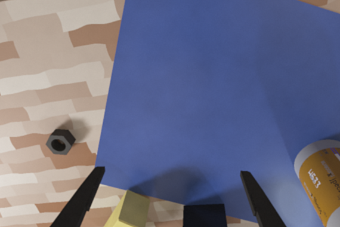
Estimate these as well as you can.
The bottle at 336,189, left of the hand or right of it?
Right.
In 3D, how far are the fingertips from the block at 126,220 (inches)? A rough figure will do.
6 inches.
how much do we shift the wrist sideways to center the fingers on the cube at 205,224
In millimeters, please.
Right: 35 millimeters.
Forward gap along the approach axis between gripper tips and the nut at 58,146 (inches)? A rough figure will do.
4 inches.
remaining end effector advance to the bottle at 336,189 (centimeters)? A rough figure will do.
4 centimeters.
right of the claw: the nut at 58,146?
No.
